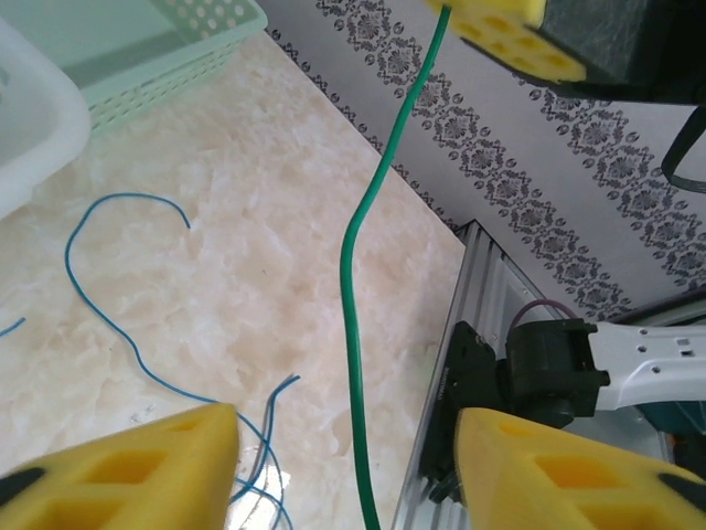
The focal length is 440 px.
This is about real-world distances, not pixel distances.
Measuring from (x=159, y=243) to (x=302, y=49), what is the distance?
1.371 feet

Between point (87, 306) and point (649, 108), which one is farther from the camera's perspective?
point (649, 108)

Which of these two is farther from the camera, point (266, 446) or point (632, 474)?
point (266, 446)

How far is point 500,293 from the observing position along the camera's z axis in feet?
2.083

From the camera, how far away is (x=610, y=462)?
0.222 ft

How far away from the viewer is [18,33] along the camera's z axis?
0.209 m

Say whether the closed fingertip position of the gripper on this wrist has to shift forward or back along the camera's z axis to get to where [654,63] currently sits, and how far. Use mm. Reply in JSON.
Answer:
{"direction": "forward", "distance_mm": 35}

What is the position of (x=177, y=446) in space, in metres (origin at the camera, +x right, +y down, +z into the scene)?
(-0.028, 0.030, 0.072)

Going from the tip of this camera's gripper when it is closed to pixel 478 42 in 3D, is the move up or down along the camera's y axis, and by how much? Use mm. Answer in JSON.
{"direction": "up", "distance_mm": 112}

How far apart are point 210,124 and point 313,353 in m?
0.237

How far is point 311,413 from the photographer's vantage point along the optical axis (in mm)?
348

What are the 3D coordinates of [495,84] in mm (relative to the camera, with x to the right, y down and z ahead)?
(193, -236, 554)

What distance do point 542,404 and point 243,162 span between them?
1.134 ft

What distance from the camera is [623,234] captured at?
2.020ft

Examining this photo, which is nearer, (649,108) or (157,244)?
(157,244)

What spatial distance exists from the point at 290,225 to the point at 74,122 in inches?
9.05

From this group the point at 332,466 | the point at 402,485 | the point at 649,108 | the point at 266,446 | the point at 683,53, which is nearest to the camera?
the point at 683,53

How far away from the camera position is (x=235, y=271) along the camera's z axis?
0.360 metres

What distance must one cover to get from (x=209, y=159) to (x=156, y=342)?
0.588 feet

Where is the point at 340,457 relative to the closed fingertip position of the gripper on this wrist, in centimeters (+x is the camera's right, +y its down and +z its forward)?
(-0.5, 11.7, 25.3)

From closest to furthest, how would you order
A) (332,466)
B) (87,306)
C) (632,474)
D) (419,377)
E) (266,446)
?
(632,474) → (87,306) → (266,446) → (332,466) → (419,377)

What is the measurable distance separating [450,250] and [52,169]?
48.9 centimetres

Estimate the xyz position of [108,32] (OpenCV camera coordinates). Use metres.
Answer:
(-0.209, -0.208, 0.378)

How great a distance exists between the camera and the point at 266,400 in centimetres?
32.8

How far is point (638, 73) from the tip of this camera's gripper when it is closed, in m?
0.131

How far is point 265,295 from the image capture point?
0.369 m

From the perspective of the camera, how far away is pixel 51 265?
27.3 centimetres
